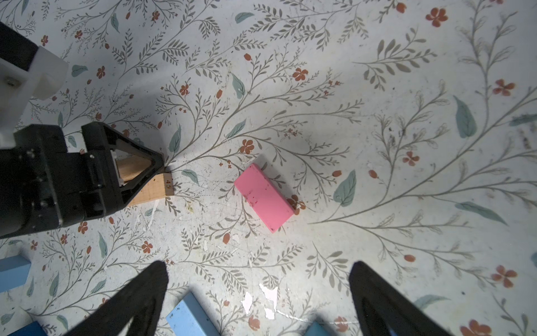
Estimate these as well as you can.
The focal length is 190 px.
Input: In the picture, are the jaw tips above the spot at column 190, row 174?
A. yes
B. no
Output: B
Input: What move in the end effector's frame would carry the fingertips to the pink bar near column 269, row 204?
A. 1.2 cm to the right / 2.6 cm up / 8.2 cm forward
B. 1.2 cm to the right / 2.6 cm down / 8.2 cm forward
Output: B
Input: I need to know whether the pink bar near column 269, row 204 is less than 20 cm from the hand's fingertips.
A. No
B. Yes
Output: B
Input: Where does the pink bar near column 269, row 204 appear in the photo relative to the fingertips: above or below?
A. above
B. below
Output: A
